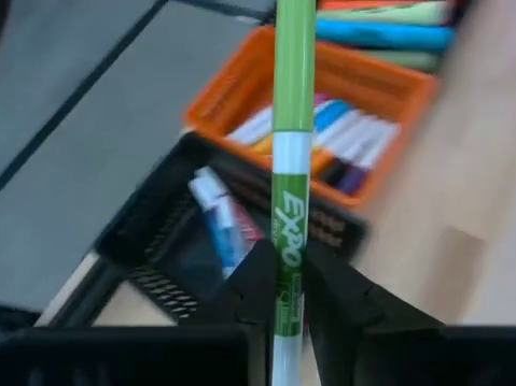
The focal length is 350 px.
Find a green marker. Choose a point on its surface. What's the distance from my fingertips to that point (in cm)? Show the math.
Where the fingertips would meet: pixel (291, 257), depth ~ 11.0 cm
Green marker: pixel (293, 82), depth ~ 9.4 cm
Ahead = object depth - fingertip depth = 9.4 - 11.0 = -1.6 cm
Right of the fingertips ~ -0.1 cm
Down from the fingertips ~ -5.0 cm
Straight-line distance = sqrt(ahead**2 + right**2 + down**2) = sqrt((-1.6)**2 + (-0.1)**2 + (-5.0)**2) = 5.3 cm
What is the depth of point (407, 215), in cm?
25.8
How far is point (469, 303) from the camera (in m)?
0.225
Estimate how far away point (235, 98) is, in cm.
30.3
